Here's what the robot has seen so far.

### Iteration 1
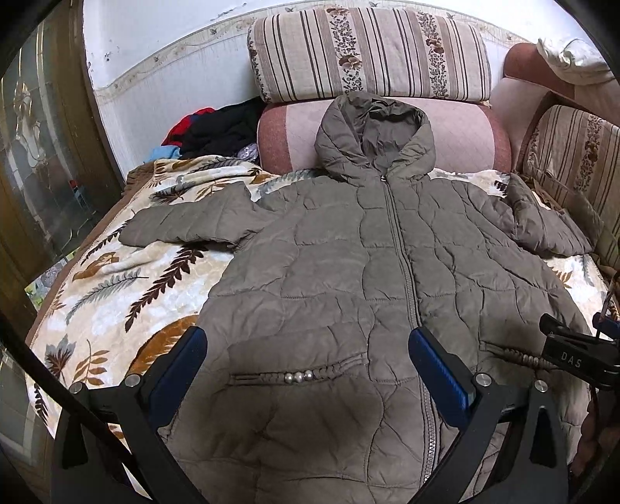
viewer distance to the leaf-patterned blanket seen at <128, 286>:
13.7 inches

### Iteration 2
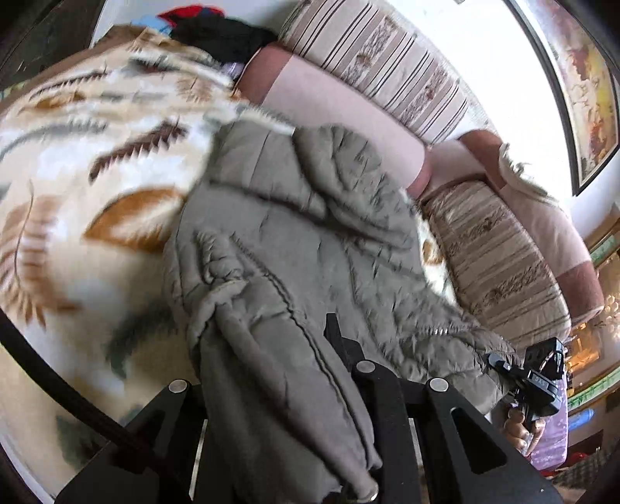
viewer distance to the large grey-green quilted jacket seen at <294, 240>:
12.5 inches
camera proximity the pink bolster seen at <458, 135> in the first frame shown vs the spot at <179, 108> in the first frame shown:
The pink bolster seen at <458, 135> in the first frame shown
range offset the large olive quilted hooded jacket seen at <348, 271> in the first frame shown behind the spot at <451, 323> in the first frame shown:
3.2 inches
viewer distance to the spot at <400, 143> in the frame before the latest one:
20.0 inches
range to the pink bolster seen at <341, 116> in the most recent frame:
25.4 inches
